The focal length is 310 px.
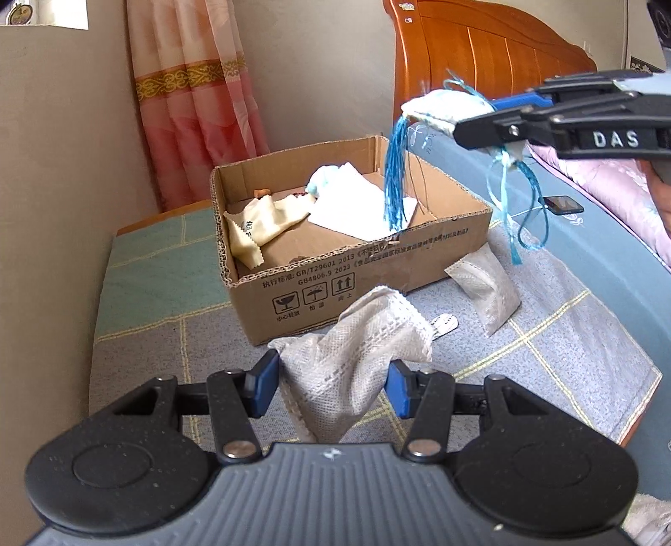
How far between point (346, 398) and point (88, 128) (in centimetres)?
51.6

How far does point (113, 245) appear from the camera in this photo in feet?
1.25

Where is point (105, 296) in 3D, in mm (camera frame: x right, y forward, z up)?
(-279, 307, -26)

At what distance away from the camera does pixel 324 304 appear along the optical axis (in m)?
0.26

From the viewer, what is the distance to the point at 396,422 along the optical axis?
21.0 centimetres

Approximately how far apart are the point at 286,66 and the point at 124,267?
102.4 cm

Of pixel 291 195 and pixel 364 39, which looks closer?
pixel 291 195

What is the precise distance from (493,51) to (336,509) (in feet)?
5.35

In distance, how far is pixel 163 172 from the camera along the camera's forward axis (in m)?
0.70

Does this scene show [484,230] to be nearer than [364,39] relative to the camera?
Yes

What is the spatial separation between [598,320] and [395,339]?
0.30m

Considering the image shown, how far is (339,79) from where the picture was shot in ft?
3.63

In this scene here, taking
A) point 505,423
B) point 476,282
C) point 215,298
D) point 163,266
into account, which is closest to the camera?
point 505,423

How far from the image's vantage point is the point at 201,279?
32.5 cm

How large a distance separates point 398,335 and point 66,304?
1.071ft

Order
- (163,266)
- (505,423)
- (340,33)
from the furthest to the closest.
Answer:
(340,33) → (163,266) → (505,423)

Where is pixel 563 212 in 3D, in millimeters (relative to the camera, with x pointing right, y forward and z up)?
(586, 642, 160)

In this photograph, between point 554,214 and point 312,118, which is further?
point 312,118

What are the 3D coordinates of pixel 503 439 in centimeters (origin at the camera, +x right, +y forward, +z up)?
(3.7, 5.5, -3.6)

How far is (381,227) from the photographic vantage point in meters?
0.34

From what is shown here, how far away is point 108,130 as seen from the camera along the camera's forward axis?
16.53 inches

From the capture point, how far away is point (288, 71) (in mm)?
1016

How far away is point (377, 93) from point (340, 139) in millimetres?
269
